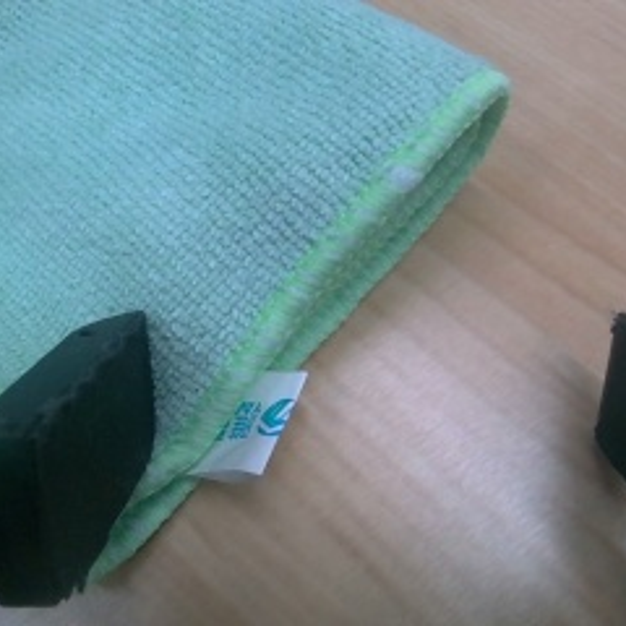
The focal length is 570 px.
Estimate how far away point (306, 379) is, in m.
0.107
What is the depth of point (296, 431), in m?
0.103
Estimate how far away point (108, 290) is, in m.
0.092
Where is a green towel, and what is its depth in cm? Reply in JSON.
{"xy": [189, 160], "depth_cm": 9.5}
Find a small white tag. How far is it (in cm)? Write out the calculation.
Location: (238, 457)
Endpoints: (220, 481), (299, 371)
Size in pixels = √((299 − 220)² + (481 − 371)²) = 135 px
Actual size ≈ 2.2 cm
Distance from the camera = focal length × actual size ÷ size in pixels = 570 × 2.2 ÷ 135 = 9.3 cm
